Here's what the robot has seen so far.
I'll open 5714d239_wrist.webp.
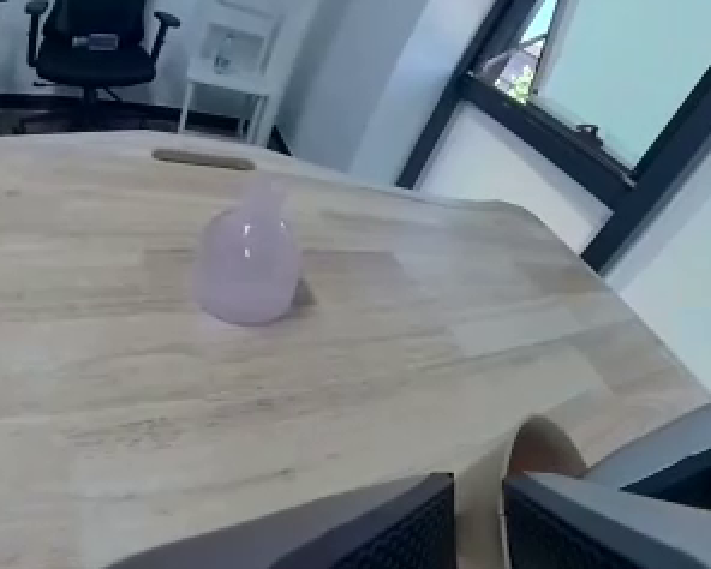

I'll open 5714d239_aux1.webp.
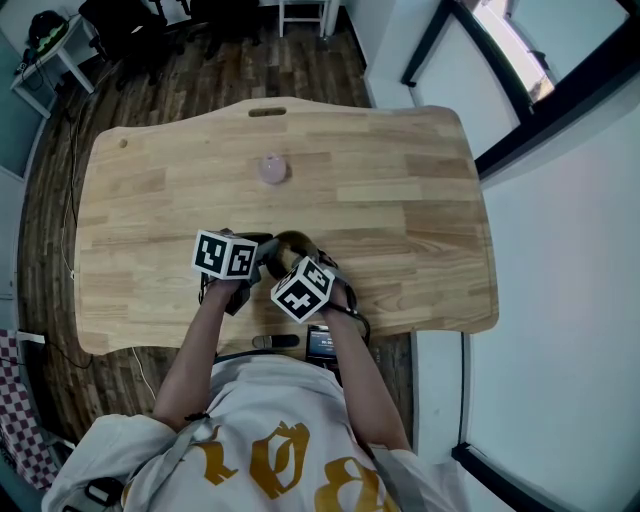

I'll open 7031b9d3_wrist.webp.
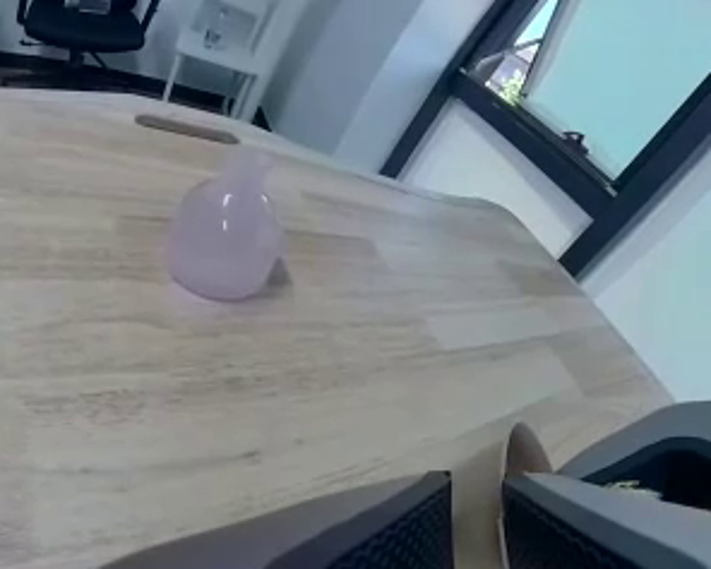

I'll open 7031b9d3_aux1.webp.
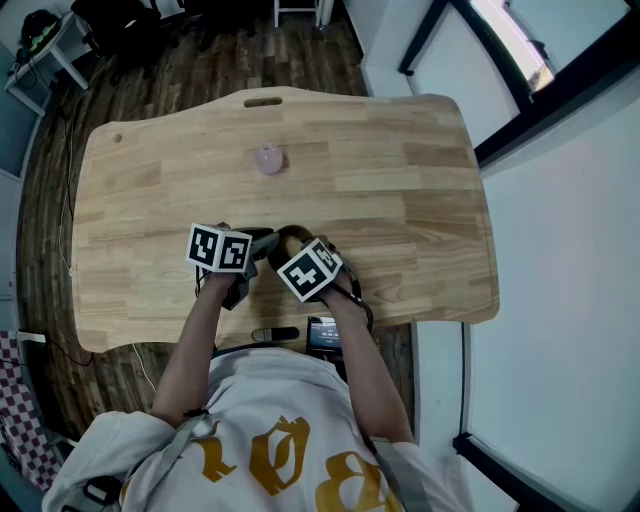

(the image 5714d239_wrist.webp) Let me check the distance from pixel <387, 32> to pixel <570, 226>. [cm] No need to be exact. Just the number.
106
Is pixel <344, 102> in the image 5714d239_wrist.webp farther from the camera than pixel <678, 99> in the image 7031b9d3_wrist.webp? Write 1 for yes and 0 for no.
1
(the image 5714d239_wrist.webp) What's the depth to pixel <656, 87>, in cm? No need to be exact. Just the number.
82
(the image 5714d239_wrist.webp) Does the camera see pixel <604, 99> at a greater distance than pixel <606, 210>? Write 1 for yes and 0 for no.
1
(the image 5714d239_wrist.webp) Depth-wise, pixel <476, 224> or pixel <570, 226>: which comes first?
pixel <476, 224>
